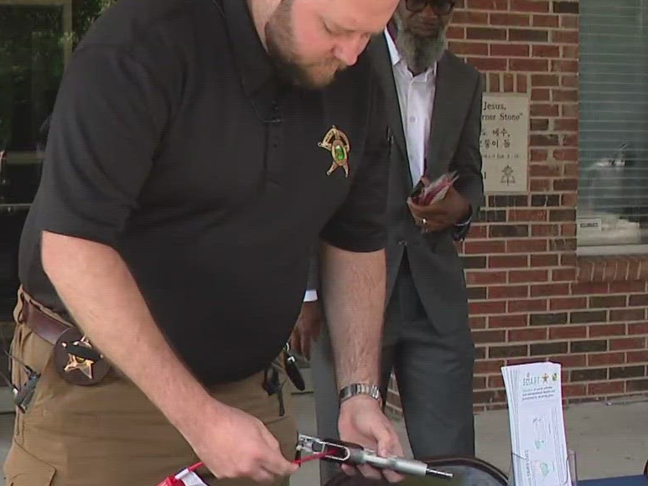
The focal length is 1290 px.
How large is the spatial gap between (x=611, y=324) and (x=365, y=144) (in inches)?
177

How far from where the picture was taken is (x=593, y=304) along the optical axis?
6.51 m

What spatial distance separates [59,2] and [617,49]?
111 inches

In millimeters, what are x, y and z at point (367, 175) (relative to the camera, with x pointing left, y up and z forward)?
(-81, 125, 2406)

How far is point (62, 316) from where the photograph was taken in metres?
2.18

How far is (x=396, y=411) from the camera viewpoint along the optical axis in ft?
20.3

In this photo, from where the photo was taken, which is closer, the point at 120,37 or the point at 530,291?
the point at 120,37

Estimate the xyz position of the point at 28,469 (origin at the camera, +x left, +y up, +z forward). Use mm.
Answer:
(500, -384, 2200)

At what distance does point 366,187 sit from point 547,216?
13.3 ft

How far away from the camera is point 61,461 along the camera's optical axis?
7.09 feet

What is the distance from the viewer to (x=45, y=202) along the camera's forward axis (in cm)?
197

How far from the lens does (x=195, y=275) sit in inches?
83.5

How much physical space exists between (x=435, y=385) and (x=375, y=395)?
1.35 meters

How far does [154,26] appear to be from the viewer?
79.4 inches

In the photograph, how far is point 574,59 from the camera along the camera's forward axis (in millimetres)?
6353

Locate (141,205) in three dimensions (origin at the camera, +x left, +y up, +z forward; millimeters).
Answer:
(292, 59, 2082)

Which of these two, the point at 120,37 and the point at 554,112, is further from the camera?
the point at 554,112

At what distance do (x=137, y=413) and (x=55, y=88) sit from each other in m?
4.10

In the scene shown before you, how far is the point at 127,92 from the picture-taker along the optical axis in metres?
1.95

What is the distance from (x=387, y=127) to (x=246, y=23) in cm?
47

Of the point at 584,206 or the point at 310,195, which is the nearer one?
the point at 310,195
